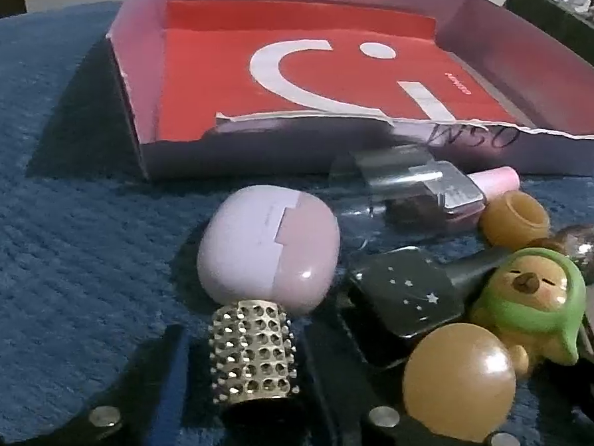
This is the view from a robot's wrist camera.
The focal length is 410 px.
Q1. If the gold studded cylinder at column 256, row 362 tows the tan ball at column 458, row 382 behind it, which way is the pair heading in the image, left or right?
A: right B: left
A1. B

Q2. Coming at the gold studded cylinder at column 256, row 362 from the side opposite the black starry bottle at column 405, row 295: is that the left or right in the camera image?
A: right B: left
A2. B

